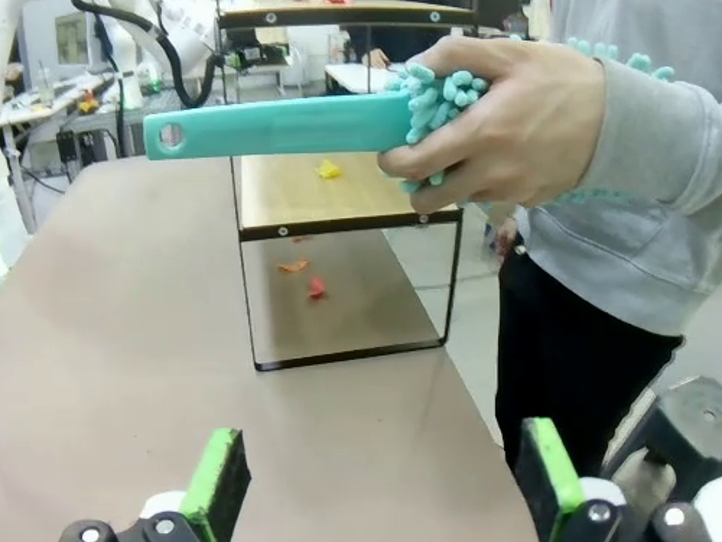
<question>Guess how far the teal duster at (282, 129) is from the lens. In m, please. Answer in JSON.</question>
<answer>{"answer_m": 0.277}</answer>
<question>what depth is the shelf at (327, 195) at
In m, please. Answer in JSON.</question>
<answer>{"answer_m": 0.502}</answer>
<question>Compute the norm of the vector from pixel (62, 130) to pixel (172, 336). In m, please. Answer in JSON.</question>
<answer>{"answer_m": 2.103}</answer>
